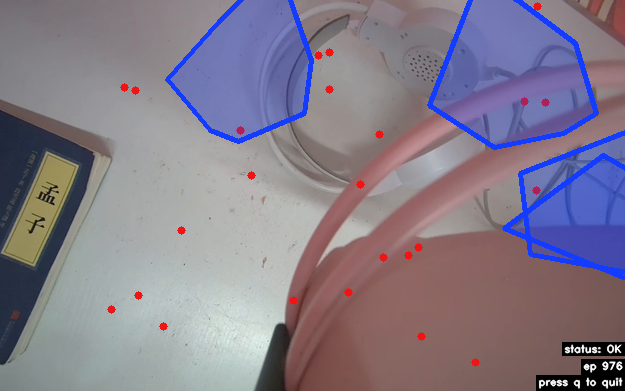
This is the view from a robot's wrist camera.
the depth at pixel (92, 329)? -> 234 millimeters.
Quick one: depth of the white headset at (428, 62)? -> 272 millimeters.
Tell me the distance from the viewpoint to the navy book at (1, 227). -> 202 millimeters.
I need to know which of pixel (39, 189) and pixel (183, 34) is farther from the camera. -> Pixel (183, 34).
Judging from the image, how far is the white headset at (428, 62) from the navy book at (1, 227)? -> 423 millimeters.
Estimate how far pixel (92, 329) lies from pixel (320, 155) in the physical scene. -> 286 millimeters.
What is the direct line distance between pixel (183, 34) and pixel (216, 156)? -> 123 millimeters.
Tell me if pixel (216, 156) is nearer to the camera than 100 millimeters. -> No.
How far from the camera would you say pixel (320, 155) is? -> 300 millimeters.
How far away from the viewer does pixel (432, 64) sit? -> 270 millimeters.
